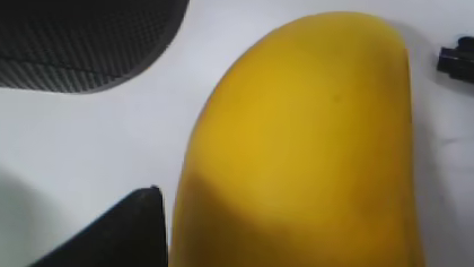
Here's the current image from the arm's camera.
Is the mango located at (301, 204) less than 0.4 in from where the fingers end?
No

